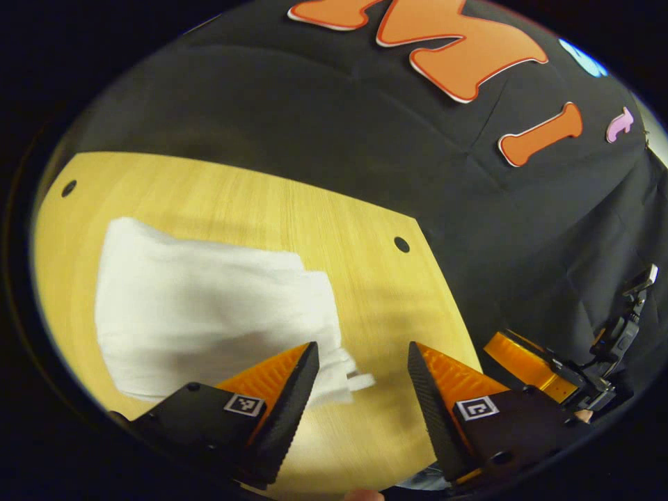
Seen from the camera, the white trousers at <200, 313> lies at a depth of 0.23 metres.
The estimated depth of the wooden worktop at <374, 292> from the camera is 0.42 metres.
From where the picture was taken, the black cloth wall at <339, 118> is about 0.34 metres away.
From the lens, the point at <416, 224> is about 0.66 metres away.
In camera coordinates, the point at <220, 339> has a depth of 0.22 metres.
